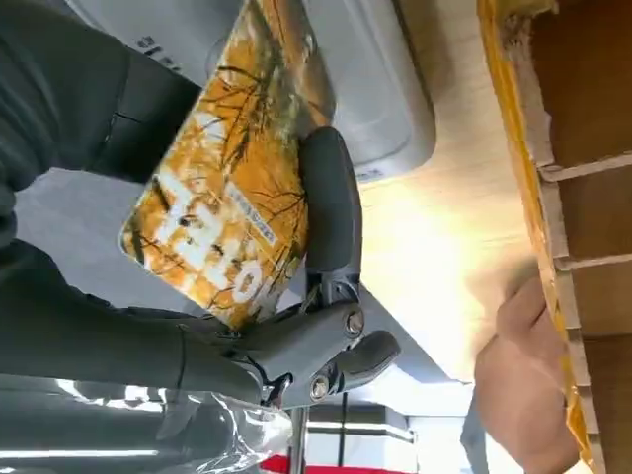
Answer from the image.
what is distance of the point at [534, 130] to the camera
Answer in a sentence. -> The point at [534, 130] is at a depth of 3.5 in.
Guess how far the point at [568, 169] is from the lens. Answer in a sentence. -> The range from the camera to the point at [568, 169] is 3.5 in.
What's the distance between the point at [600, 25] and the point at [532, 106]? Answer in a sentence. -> Going straight from the point at [600, 25] to the point at [532, 106] covers 1.6 in.
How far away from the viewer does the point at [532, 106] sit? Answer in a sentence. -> The depth of the point at [532, 106] is 3.4 in.
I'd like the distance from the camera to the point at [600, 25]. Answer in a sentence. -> The scene depth at the point at [600, 25] is 4.2 in.
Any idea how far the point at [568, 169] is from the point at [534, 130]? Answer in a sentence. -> Between the point at [568, 169] and the point at [534, 130], the distance is 0.4 in.
